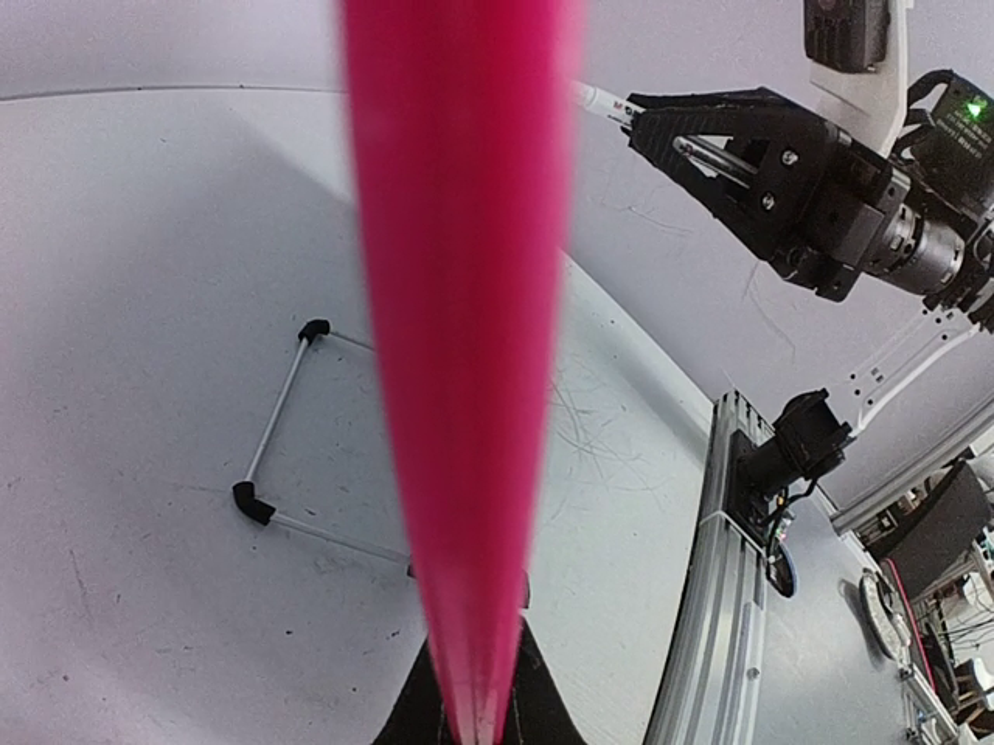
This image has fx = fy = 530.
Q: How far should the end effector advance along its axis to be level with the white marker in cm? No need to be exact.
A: 14 centimeters
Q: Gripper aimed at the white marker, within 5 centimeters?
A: no
